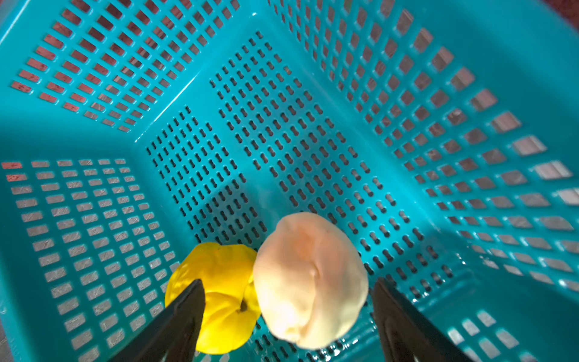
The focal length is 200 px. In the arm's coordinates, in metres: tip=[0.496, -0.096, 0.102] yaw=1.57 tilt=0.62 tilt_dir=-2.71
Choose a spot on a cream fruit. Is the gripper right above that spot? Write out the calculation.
Cream fruit: pixel (309, 278)
Going straight down, the gripper lands at: (294, 275)
Gap right in the picture ≈ 0.008 m
Gap up in the picture ≈ -0.001 m
Picture right, in the arm's axes = (cos(yaw), sin(yaw)) = (cos(1.57), sin(1.57)) = (0.001, 1.000)
Picture up, in the arm's axes = (-sin(yaw), cos(yaw)) = (-1.000, 0.001)
Move = gap right × picture right + gap up × picture up = 0.008 × (0.001, 1.000) + (-0.001) × (-1.000, 0.001) = (0.001, 0.008) m
Goal = tip + move = (0.496, -0.096) + (0.001, 0.008) = (0.497, -0.088) m
Distance to move = √(0.001² + 0.008²) = 0.008 m
Lined up (within 0.02 m)? 0.008 < 0.02, so yes
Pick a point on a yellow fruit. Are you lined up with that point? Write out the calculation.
Yellow fruit: pixel (219, 282)
Going straight down, the gripper lands at: (294, 275)
Gap right in the picture ≈ -0.053 m
Gap up in the picture ≈ -0.012 m
Picture right, in the arm's axes = (cos(yaw), sin(yaw)) = (cos(1.57), sin(1.57)) = (0.001, 1.000)
Picture up, in the arm's axes = (-sin(yaw), cos(yaw)) = (-1.000, 0.001)
Move = gap right × picture right + gap up × picture up = -0.053 × (0.001, 1.000) + (-0.012) × (-1.000, 0.001) = (0.012, -0.053) m
Goal = tip + move = (0.496, -0.096) + (0.012, -0.053) = (0.508, -0.149) m
Distance to move = √(0.012² + (-0.053)²) = 0.054 m
Lined up (within 0.02 m)? 0.054 ≥ 0.02, so no
